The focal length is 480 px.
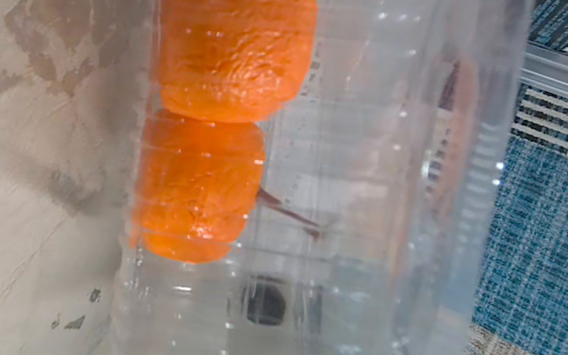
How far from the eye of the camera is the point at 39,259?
0.183m

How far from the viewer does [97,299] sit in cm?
26.9

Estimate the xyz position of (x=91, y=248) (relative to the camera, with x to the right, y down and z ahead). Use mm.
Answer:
(-97, 34, 230)

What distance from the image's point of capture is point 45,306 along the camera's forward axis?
0.207 m

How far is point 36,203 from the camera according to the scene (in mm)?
162

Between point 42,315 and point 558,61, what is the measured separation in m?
0.657

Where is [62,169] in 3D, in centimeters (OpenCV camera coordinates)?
(-8.5, -0.2, 17.0)

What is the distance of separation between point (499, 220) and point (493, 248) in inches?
1.27

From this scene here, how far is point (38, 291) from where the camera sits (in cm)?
19.3

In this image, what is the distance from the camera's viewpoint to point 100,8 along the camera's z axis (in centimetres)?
15.0

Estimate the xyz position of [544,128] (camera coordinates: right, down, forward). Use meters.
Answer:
(0.287, -0.058, 0.681)

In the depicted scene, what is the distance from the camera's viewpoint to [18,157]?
0.139m

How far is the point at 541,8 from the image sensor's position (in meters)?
0.628

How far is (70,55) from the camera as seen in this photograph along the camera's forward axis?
14.5 centimetres

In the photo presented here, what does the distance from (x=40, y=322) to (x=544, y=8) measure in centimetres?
61.4
